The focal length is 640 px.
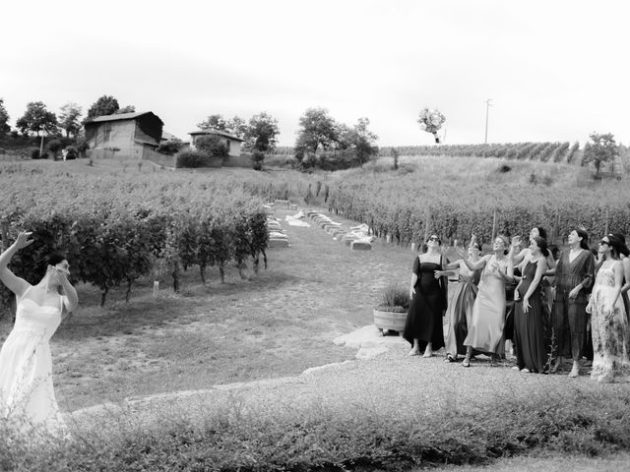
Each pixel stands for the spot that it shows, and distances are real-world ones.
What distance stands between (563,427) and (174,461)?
3416 mm

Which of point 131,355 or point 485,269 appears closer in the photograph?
point 485,269

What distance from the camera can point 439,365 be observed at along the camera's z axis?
28.0ft

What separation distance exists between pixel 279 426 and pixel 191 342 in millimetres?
6466

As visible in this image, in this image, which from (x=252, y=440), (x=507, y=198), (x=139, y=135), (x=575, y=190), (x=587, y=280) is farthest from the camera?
(x=139, y=135)

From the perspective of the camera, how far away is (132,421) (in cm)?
579

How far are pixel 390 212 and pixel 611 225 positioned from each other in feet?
32.0

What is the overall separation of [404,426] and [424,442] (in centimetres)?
22

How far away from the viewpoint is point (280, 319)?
13.2 m

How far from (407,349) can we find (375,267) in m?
11.1

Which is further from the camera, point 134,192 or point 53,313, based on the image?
point 134,192

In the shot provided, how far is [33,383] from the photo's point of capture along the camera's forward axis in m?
5.57

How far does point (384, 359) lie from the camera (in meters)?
9.09

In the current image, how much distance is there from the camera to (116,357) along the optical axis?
10.3 m

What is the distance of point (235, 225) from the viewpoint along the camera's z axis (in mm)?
17750

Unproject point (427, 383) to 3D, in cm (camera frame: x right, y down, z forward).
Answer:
(129, 170, 731)

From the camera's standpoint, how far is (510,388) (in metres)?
6.38

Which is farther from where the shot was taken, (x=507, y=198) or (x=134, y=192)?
(x=507, y=198)

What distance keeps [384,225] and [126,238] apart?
686 inches

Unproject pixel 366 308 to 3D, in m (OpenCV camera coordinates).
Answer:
(1.20, 1.68, 14.77)

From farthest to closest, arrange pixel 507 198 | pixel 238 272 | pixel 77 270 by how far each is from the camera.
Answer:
pixel 507 198
pixel 238 272
pixel 77 270

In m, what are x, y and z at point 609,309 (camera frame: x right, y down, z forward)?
(3.57, 0.89, 7.71)

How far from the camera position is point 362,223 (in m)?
37.7
